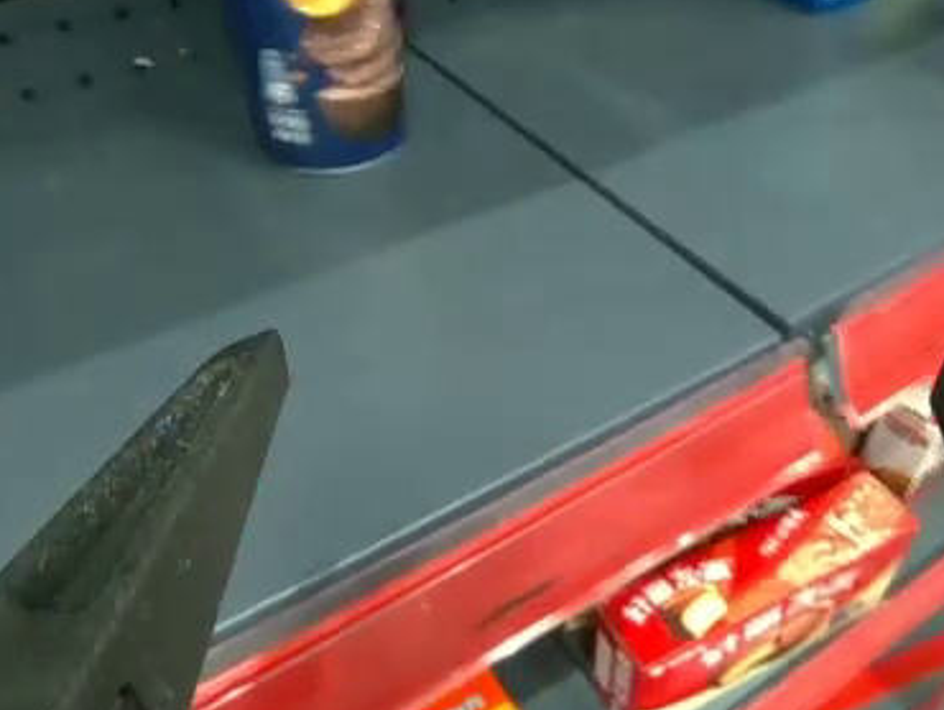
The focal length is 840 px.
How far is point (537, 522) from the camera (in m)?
0.237
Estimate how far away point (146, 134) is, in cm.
34.8
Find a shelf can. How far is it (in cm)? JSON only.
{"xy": [320, 62], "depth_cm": 29.6}
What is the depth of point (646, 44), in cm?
39.6
